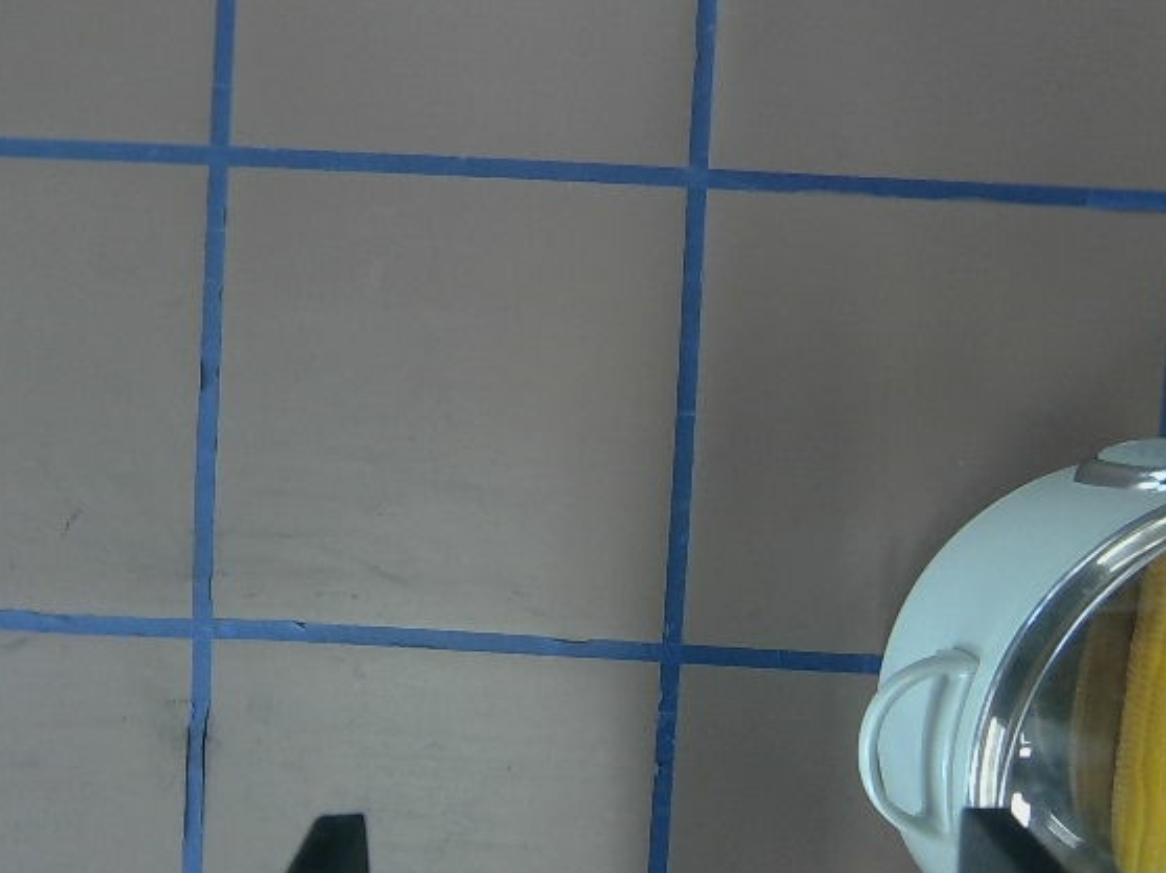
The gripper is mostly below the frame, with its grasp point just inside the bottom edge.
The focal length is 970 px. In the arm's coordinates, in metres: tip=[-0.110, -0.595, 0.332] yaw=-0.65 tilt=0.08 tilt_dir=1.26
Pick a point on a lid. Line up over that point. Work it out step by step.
Lid: at (1110, 734)
Where the gripper would land: (623, 578)
Error right in the image ≈ 0.225 m
Error up in the image ≈ -0.070 m
Image right, in the arm's axes = (cos(yaw), sin(yaw)) = (cos(-0.65), sin(-0.65)) = (0.796, -0.605)
Image up, in the arm's axes = (-sin(yaw), cos(yaw)) = (0.605, 0.796)
Move = error right × image right + error up × image up = 0.225 × (0.796, -0.605) + (-0.070) × (0.605, 0.796) = (0.137, -0.192) m
Goal = tip + move = (-0.110, -0.595) + (0.137, -0.192) = (0.027, -0.787) m
Distance to move = √(0.137² + (-0.192)²) = 0.236 m
Lined up before the move (within 0.02 m)? 0.236 ≥ 0.02, so no
